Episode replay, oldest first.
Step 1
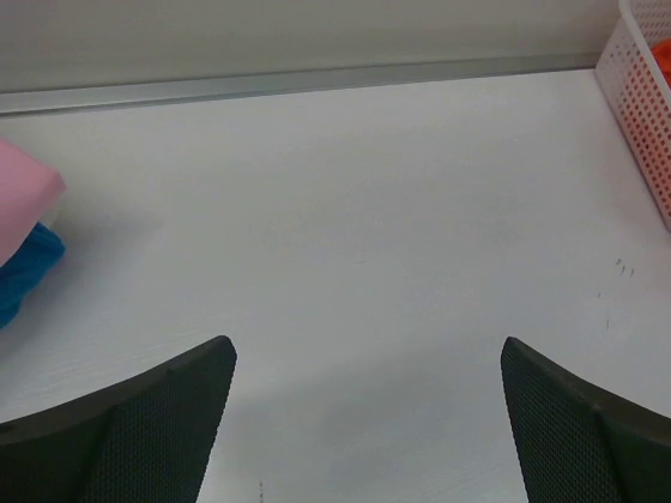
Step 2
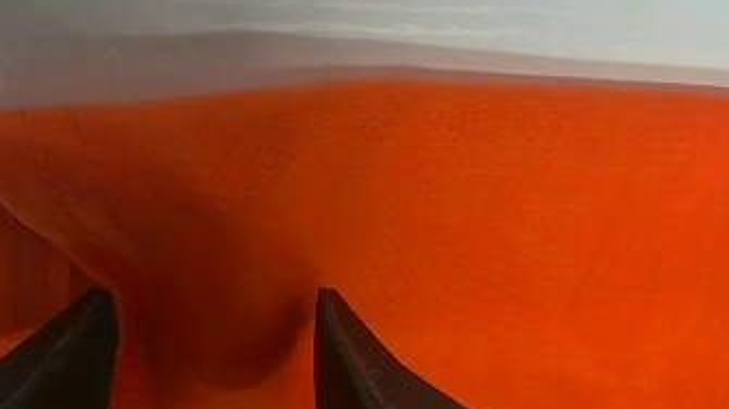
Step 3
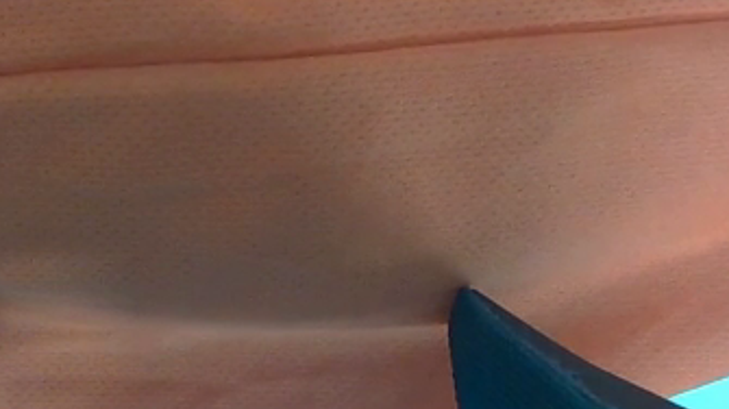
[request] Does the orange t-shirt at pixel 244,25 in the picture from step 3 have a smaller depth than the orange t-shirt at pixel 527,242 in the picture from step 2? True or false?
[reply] True.
